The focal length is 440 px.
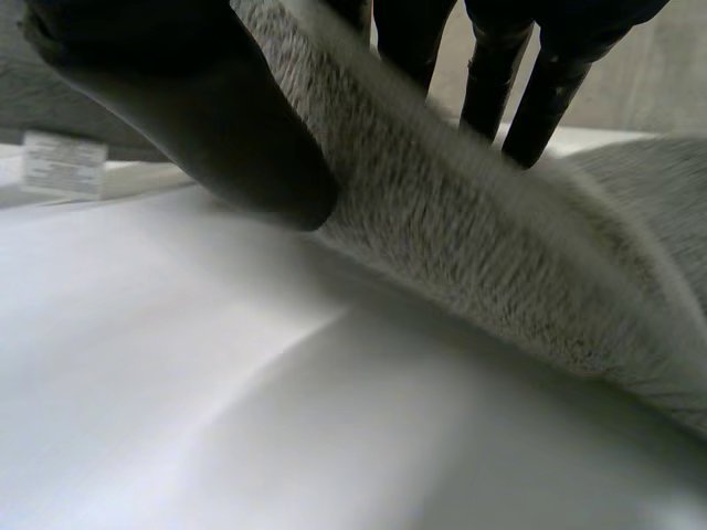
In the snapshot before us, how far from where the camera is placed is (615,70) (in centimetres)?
54.6

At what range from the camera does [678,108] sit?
1.698 ft

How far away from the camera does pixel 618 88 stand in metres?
0.55

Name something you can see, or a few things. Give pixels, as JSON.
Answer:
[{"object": "white label", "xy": [61, 166]}]

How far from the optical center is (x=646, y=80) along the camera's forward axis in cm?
52.9

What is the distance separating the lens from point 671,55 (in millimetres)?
506

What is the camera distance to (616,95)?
0.55m
